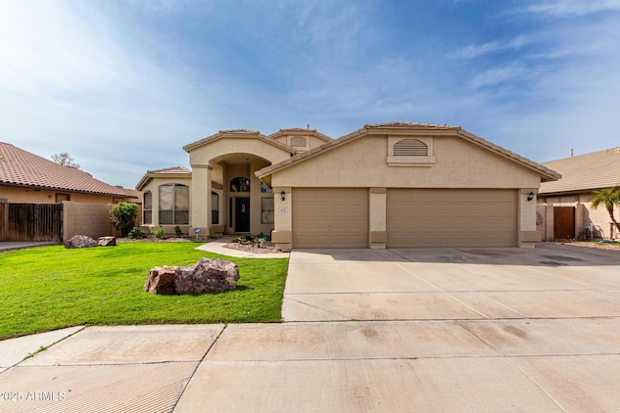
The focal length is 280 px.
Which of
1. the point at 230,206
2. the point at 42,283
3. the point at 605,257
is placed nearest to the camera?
the point at 42,283

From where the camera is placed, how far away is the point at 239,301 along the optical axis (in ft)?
16.3

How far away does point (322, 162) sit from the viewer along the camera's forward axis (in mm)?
11278

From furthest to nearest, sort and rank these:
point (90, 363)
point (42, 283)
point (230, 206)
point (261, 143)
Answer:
point (230, 206), point (261, 143), point (42, 283), point (90, 363)

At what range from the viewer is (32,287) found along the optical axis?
5739 millimetres

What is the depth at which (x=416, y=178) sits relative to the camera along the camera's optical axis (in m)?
11.5

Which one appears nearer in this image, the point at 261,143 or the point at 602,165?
the point at 261,143

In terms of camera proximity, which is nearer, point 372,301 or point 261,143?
point 372,301

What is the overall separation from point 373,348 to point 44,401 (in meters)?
3.31

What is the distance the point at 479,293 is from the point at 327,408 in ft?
15.0

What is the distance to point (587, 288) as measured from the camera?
6.02 metres

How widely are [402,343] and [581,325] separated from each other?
284cm

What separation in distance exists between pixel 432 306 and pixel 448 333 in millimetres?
1028

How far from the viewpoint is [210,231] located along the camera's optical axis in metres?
14.9

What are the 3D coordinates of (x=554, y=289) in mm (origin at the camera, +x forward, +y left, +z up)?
(5928, -5129, -1731)

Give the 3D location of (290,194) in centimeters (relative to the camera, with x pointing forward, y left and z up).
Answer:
(1130, 79, 50)

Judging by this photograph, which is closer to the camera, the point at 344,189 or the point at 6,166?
the point at 344,189

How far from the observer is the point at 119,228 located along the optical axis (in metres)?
15.4

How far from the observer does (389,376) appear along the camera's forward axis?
293cm

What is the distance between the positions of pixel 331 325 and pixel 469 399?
6.36 ft

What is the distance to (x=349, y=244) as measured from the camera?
37.7 ft

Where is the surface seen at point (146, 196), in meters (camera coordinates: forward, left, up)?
(15.96, 9.27, 0.59)

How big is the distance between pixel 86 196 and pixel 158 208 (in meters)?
7.47
